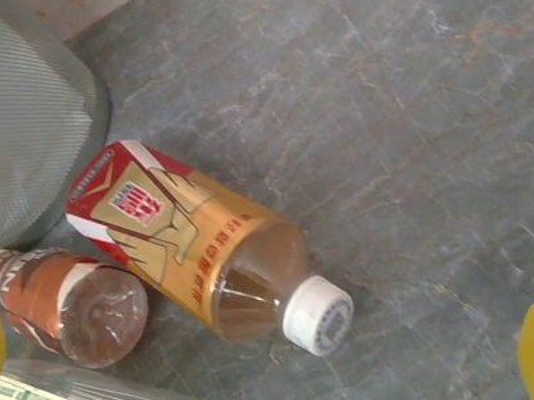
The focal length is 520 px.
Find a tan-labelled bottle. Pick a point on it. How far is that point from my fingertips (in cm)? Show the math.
Where the fingertips would meet: pixel (261, 326), depth: about 9.3 cm
Tan-labelled bottle: pixel (204, 244), depth: about 24.2 cm
Ahead = object depth - fingertip depth = 24.2 - 9.3 = 14.9 cm
Right of the fingertips: about -2.5 cm
Down from the fingertips: about 1.8 cm
Straight-line distance = sqrt(ahead^2 + right^2 + down^2) = sqrt(14.9^2 + (-2.5)^2 + 1.8^2) = 15.2 cm
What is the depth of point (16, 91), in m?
0.37
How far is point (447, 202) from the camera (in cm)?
26.3
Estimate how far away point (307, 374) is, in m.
0.25
